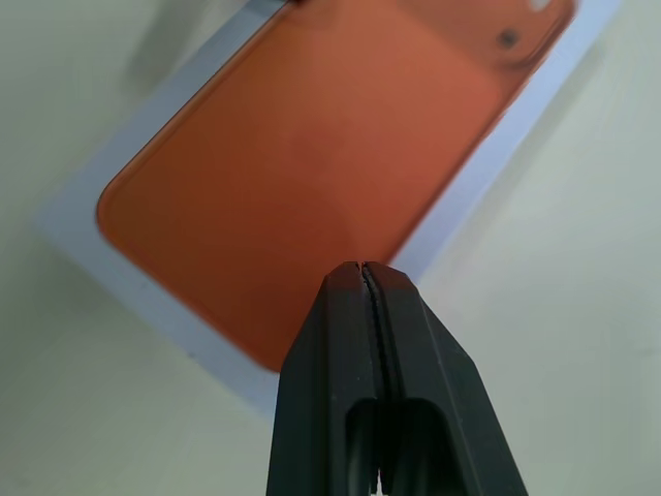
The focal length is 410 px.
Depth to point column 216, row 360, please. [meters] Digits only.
0.092
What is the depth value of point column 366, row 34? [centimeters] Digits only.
11.8
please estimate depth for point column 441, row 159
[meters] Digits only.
0.112
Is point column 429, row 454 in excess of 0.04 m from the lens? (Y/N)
Y
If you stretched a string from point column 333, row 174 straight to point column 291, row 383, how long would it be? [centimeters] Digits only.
6.2
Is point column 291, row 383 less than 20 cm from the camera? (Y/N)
Y
